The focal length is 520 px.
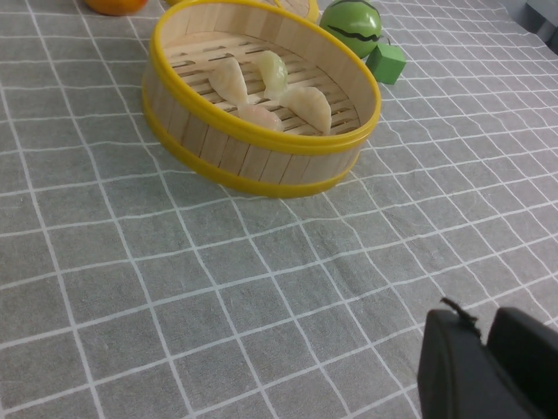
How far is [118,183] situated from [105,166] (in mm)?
20

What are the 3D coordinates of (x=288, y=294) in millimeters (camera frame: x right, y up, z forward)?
(7, -65, 398)

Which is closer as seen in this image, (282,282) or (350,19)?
(282,282)

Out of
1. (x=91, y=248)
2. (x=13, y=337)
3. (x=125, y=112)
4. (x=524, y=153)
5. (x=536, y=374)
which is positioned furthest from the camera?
(x=524, y=153)

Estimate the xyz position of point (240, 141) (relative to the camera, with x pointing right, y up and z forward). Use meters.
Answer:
(-0.031, 0.055, 0.421)

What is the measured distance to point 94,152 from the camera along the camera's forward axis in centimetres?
42.9

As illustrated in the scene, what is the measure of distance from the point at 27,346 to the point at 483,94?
65.9 cm

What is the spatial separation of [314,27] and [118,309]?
1.214 ft

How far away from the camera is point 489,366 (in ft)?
0.30

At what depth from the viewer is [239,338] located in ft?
1.18

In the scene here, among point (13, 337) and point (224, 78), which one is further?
point (224, 78)

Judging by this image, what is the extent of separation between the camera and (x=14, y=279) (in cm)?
33.4

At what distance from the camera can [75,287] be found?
34.4 cm

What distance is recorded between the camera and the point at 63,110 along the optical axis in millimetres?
451

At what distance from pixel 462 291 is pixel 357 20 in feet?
1.11

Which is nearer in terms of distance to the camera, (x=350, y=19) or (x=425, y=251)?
(x=425, y=251)

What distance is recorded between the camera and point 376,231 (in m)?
0.48

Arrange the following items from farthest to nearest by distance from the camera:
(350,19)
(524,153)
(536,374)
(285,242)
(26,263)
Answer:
(524,153) > (350,19) > (285,242) > (26,263) > (536,374)

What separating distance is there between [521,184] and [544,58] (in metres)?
0.42

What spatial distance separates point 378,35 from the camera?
64.1 centimetres

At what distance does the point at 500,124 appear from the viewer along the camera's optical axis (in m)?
0.70

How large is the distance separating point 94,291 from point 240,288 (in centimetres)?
10.2

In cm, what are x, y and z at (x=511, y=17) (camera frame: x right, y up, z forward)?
(44.3, 36.6, 101.5)
